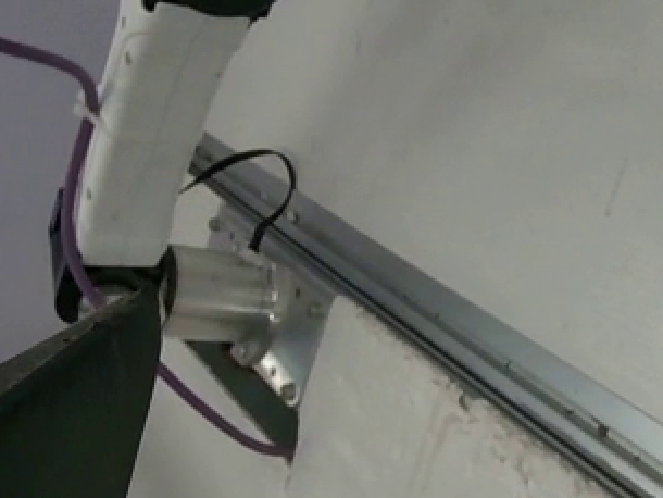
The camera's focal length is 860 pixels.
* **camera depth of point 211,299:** 597 mm
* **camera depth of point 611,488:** 370 mm
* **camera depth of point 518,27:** 460 mm
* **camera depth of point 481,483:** 433 mm
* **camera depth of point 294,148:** 651 mm
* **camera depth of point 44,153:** 830 mm
